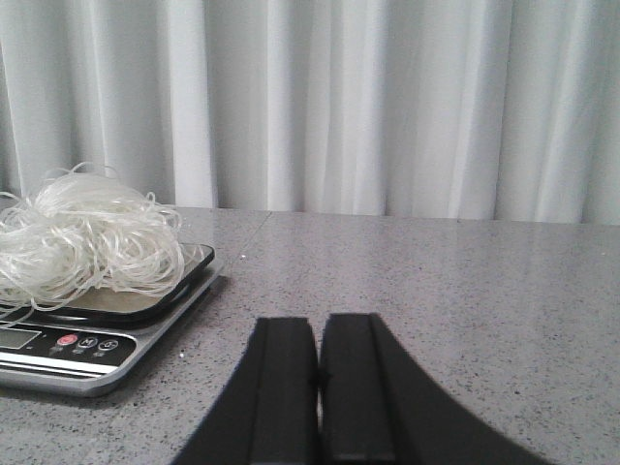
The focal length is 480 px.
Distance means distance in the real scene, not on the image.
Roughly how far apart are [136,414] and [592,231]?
62.2 cm

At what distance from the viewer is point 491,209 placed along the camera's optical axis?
2.328 ft

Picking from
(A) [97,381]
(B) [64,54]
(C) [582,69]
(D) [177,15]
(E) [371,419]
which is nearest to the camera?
(E) [371,419]

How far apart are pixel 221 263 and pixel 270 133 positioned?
0.302 metres

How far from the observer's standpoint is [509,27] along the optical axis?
641 millimetres

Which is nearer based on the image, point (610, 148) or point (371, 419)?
point (371, 419)

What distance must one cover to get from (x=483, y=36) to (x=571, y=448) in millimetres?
531

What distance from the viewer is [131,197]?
390 mm

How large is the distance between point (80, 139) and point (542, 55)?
2.295ft

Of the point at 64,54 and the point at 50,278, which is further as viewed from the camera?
the point at 64,54

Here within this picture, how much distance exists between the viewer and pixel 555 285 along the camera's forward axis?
18.57 inches

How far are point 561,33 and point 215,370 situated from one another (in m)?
0.617

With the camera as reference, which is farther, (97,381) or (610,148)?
(610,148)

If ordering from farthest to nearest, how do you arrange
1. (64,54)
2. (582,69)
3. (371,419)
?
(64,54) → (582,69) → (371,419)

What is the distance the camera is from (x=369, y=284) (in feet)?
1.534

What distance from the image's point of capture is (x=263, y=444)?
2.63 inches

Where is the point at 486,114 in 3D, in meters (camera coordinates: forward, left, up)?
(0.669, -0.250, 0.148)

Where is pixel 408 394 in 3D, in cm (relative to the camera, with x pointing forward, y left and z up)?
(7.5, -1.6, -2.7)

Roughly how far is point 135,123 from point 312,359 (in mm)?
727

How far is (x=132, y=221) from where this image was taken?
0.357 m

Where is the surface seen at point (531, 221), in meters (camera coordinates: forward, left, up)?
(0.696, -0.325, 0.000)

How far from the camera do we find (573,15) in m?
0.623

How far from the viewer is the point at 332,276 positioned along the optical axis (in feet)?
1.583
